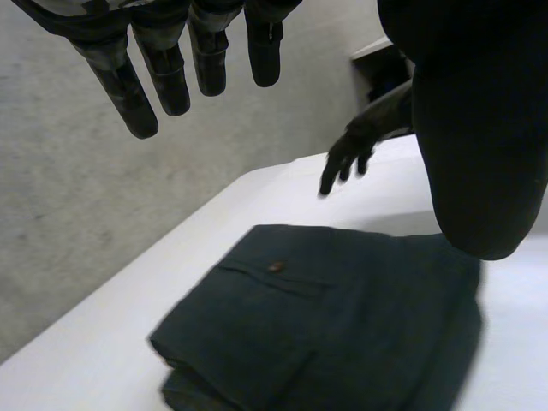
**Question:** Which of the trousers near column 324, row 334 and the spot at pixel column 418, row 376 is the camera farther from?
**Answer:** trousers near column 324, row 334

